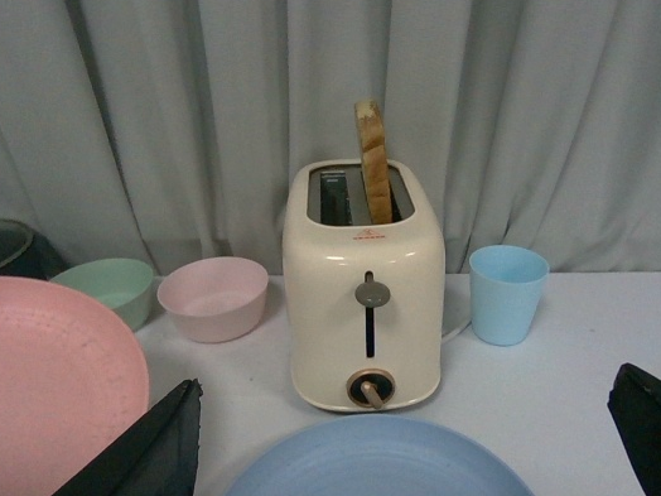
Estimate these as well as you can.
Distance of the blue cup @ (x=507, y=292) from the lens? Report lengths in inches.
17.6 inches
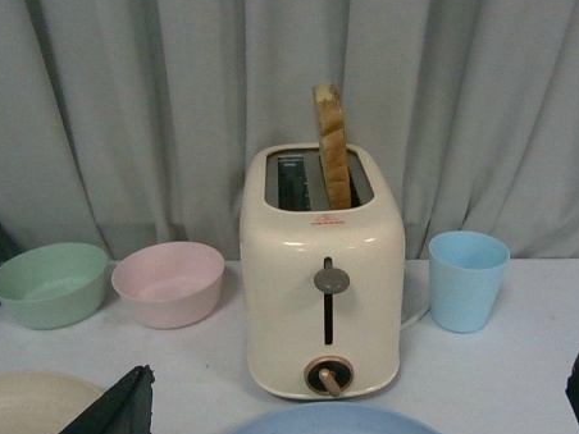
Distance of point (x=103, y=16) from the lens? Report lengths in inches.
17.9 inches
